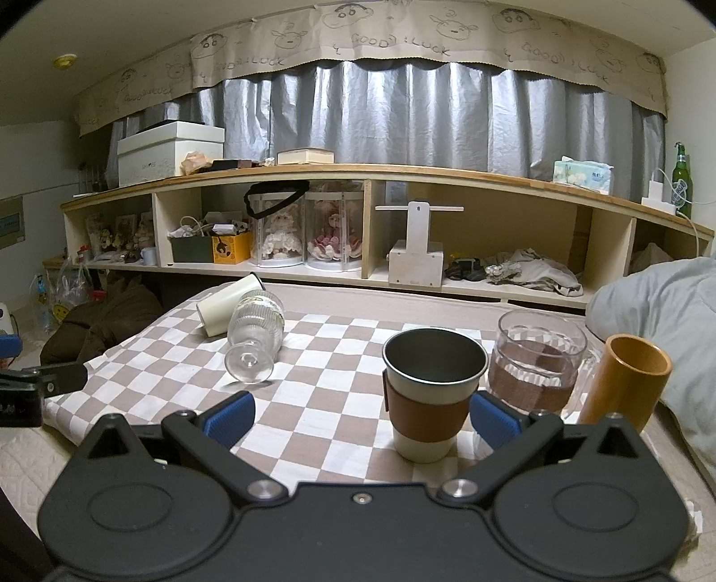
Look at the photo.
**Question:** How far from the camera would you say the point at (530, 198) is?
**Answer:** Seen from the camera, the point at (530, 198) lies at a depth of 890mm.

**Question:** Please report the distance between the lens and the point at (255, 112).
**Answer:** Relative to the camera, the point at (255, 112) sits at a depth of 1039mm.

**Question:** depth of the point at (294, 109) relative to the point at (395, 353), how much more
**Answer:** Taking the point at (395, 353) as the reference, the point at (294, 109) is farther away by 739mm.

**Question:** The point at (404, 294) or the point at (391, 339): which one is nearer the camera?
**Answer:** The point at (404, 294) and the point at (391, 339) differ in depth, and the closer of them is the point at (391, 339).

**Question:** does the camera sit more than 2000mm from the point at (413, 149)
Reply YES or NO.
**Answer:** NO

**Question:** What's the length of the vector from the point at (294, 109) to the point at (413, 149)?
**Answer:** The estimated distance from the point at (413, 149) to the point at (294, 109) is 453mm.

